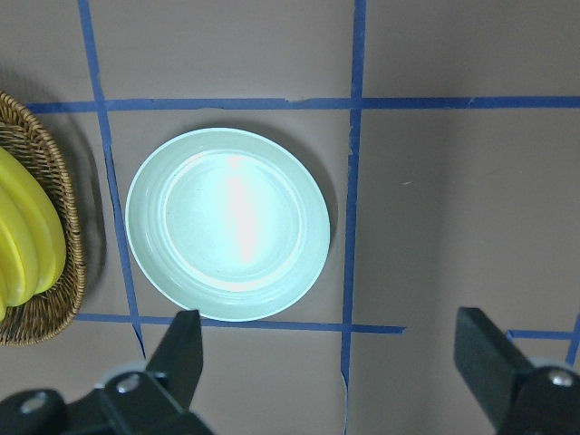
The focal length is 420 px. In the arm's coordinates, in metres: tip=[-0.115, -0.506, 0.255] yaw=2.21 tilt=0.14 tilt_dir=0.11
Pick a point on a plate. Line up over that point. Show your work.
Plate: at (228, 226)
Going straight down, the gripper lands at: (333, 170)
Gap right in the image ~ -0.103 m
Gap up in the image ~ -0.055 m
Image right, in the arm's axes = (cos(yaw), sin(yaw)) = (cos(2.21), sin(2.21)) = (-0.597, 0.803)
Image up, in the arm's axes = (-sin(yaw), cos(yaw)) = (-0.803, -0.597)
Move = gap right * image right + gap up * image up = -0.103 * (-0.597, 0.803) + (-0.055) * (-0.803, -0.597) = (0.106, -0.050) m
Goal = tip + move = (-0.115, -0.506) + (0.106, -0.050) = (-0.009, -0.556) m
Length of the move = sqrt(0.106**2 + (-0.050)**2) = 0.117 m
Lined up before the move (within 0.02 m)? 0.117 >= 0.02, so no
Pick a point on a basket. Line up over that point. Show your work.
Basket: at (33, 322)
Going straight down, the gripper lands at: (333, 170)
Gap right in the image ~ -0.326 m
Gap up in the image ~ -0.163 m
Image right, in the arm's axes = (cos(yaw), sin(yaw)) = (cos(2.21), sin(2.21)) = (-0.597, 0.803)
Image up, in the arm's axes = (-sin(yaw), cos(yaw)) = (-0.803, -0.597)
Move = gap right * image right + gap up * image up = -0.326 * (-0.597, 0.803) + (-0.163) * (-0.803, -0.597) = (0.326, -0.164) m
Goal = tip + move = (-0.115, -0.506) + (0.326, -0.164) = (0.211, -0.670) m
Length of the move = sqrt(0.326**2 + (-0.164)**2) = 0.365 m
Lined up before the move (within 0.02 m)? 0.365 >= 0.02, so no
